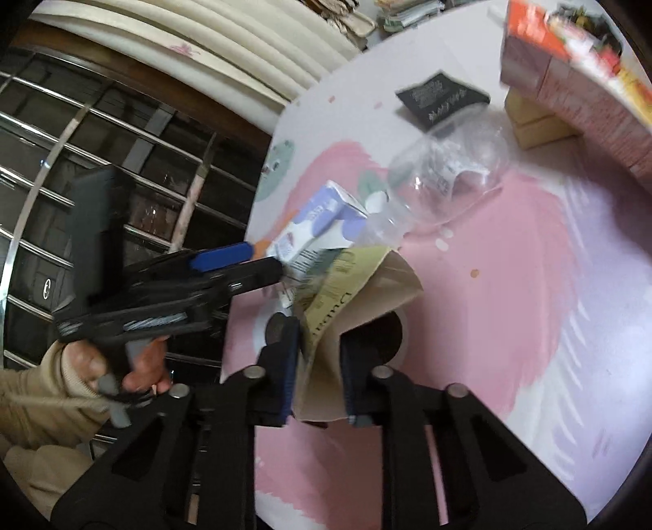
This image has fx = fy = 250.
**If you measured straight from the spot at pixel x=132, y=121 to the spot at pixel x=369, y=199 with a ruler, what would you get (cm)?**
69.9 centimeters.

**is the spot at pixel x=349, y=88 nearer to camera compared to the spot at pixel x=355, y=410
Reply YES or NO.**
NO.

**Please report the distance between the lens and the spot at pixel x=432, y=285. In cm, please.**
13.1 centimeters.

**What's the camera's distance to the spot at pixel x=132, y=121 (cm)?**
46.7 centimeters.

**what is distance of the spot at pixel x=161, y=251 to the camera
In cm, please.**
51.6 centimeters.

